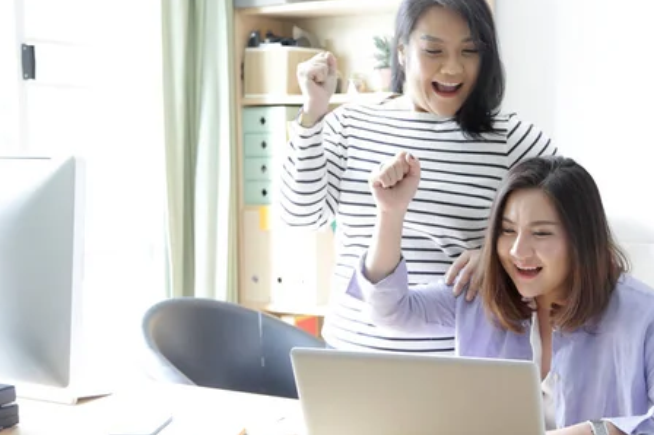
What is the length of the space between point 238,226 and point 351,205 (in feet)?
5.30

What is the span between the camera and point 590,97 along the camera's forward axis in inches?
138

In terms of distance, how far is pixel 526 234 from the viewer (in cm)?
176

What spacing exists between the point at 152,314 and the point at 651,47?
1.82m

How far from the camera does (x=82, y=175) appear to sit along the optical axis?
178 cm

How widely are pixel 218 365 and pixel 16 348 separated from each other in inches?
33.3

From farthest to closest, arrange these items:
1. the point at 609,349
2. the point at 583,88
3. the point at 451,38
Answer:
the point at 583,88
the point at 451,38
the point at 609,349

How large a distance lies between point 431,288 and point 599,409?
0.42 meters

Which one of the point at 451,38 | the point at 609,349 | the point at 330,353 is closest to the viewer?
the point at 330,353

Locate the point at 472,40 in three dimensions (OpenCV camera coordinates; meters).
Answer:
(0.29, -0.35, 2.14)

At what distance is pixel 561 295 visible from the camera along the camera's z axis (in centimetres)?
177

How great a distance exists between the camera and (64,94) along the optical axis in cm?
347

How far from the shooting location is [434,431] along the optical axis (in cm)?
141

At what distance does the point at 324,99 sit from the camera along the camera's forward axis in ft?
7.09

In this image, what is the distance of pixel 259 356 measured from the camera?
268 centimetres

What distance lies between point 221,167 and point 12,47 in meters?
0.80

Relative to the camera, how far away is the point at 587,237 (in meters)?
1.75

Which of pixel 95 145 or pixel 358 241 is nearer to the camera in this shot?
pixel 358 241

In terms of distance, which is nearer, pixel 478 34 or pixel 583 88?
pixel 478 34

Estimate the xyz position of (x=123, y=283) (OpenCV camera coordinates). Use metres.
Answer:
(-0.69, 0.22, 3.68)

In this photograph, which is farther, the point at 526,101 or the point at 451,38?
the point at 526,101

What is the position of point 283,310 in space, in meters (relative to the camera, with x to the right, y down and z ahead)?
(-0.15, 0.32, 3.76)

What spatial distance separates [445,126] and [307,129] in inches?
11.1
